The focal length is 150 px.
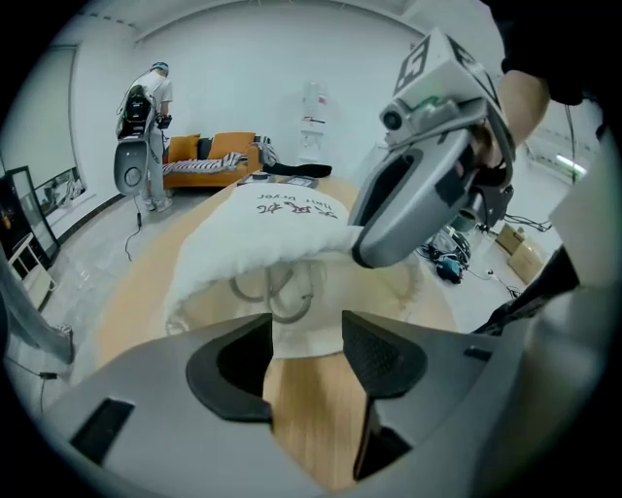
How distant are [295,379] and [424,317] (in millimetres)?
170

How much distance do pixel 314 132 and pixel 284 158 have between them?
1.758ft

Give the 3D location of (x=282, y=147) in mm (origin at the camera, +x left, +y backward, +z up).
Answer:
(324, -1562, 1180)

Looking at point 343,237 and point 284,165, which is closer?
point 343,237

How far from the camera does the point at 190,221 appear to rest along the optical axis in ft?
0.761

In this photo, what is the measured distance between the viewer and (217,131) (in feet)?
4.435

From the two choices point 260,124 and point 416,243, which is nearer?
point 416,243

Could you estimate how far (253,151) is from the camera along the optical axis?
1080 millimetres

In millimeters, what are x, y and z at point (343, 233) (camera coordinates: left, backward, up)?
(-20, -85, 7)

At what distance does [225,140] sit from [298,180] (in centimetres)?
153.4

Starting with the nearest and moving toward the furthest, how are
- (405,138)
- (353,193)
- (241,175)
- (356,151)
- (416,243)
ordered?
1. (416,243)
2. (405,138)
3. (353,193)
4. (241,175)
5. (356,151)

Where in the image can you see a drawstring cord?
(293, 319)

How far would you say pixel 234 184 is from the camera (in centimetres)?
41.9

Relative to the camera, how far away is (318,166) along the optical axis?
0.682m

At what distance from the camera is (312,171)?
658 millimetres

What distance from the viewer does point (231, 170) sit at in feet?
3.721

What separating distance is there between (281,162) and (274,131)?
1.263 feet

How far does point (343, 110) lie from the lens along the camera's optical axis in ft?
4.222
